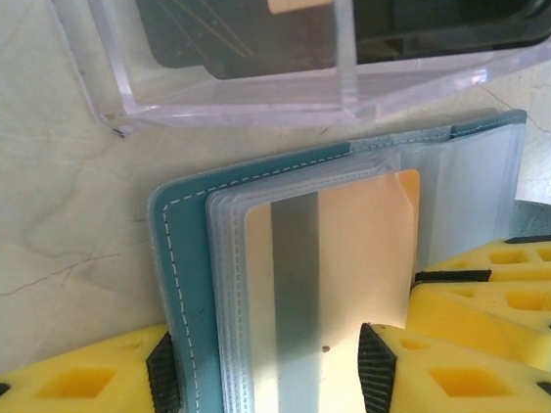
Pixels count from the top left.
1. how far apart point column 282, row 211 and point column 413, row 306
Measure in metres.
Around 0.055 m.
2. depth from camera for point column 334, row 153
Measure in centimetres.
It's roughly 10.4 cm from the lens.
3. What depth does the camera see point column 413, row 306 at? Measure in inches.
Estimated at 4.4 in.
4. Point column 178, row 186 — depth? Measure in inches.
I'd estimate 3.1 in.
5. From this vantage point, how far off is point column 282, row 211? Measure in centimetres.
It's about 8.3 cm away.
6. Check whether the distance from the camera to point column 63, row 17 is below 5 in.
yes
